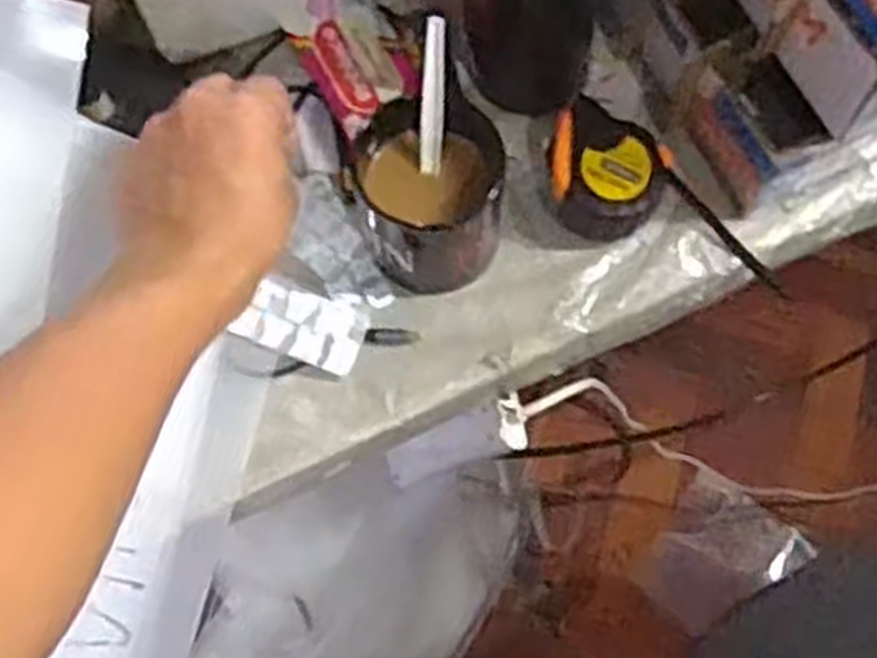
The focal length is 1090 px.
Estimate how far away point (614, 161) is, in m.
0.627
